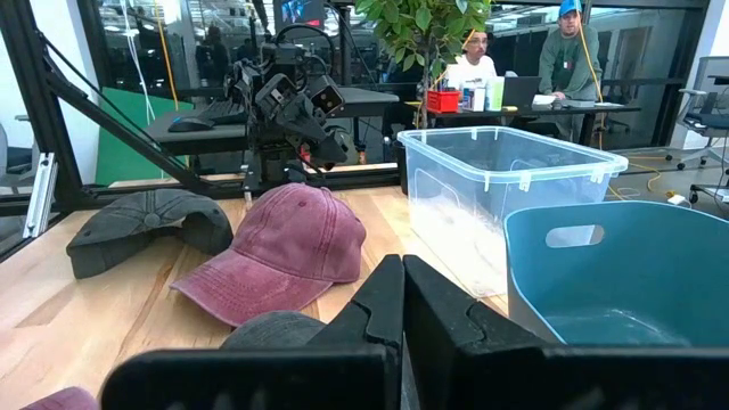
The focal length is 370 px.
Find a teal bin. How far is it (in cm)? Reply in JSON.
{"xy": [631, 289], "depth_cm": 36.3}
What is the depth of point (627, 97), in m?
4.76
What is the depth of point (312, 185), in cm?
76.2
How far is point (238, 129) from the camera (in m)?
1.08
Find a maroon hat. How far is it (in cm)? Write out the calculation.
Location: (292, 254)
Opposite edges: (224, 320), (343, 203)
Size in the image = sqrt((343 - 224)^2 + (320 - 203)^2) = 167 px
True size: about 17.9 cm
Distance = focal length * true size / size in the image = 370 * 17.9 / 167 = 39.7 cm
